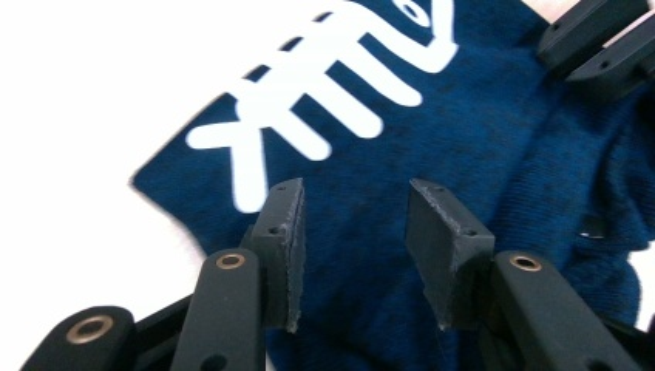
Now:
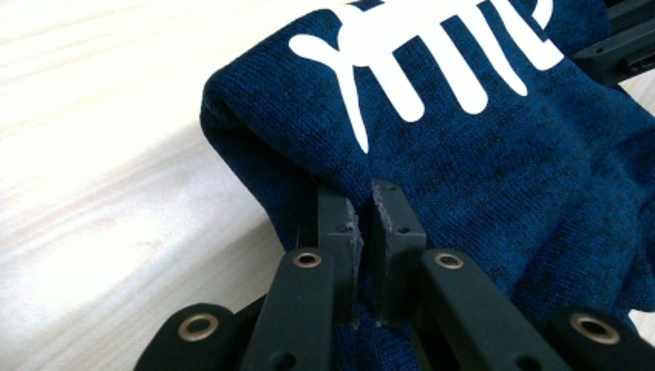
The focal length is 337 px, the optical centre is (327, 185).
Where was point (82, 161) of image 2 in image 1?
[22, 173]
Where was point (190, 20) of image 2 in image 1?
[123, 17]
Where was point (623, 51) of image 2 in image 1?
moved
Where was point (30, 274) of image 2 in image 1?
out of view
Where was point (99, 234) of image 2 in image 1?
[40, 240]
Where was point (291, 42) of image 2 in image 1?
moved
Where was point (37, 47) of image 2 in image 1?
out of view
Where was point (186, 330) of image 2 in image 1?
on the gripper
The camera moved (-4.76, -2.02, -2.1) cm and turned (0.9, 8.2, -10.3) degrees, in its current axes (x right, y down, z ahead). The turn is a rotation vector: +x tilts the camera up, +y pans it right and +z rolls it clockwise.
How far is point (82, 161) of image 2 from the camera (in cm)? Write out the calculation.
In image 1: (22, 173)
Lens distortion: small
Corrected for the turn = (22, 173) rotated by (-0.9, -8.2, 10.3) degrees = (-70, 109)
Shift in x = -70 - 82 = -152 px
Pixels from centre = -70 - 327 = -397 px
Depth = (focal length * move right - pixels from centre * move ahead) / shift = (337 * (-4.76) - (-397) * (-2.1)) / (-152) = (-1604.12 - 833.7) / (-152) = -2437.82 / (-152) = 16.0 cm
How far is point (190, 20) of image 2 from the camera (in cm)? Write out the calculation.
In image 1: (123, 17)
Lens distortion: small
Corrected for the turn = (123, 17) rotated by (-0.9, -8.2, 10.3) degrees = (91, -34)
Shift in x = 91 - 190 = -99 px
Pixels from centre = 91 - 327 = -236 px
Depth = (focal length * move right - pixels from centre * move ahead) / shift = (337 * (-4.76) - (-236) * (-2.1)) / (-99) = (-1604.12 - 495.6) / (-99) = -2099.72 / (-99) = 21.2 cm
